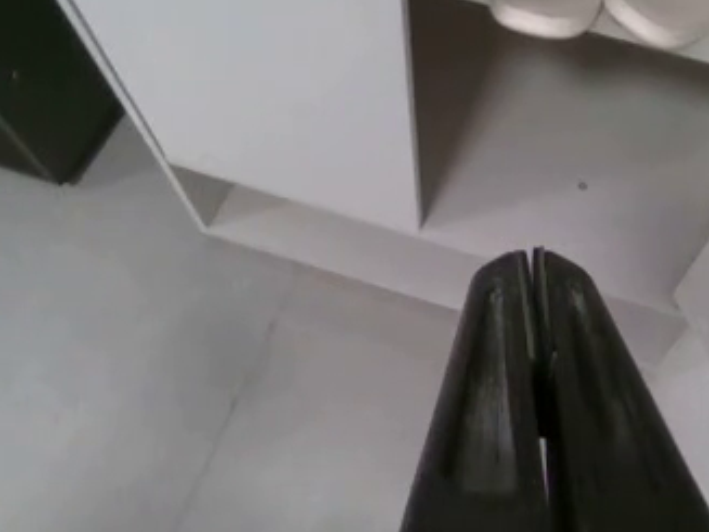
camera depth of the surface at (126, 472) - 79.2 centimetres.
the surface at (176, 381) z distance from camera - 83.1 centimetres.
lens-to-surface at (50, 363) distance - 87.2 centimetres.
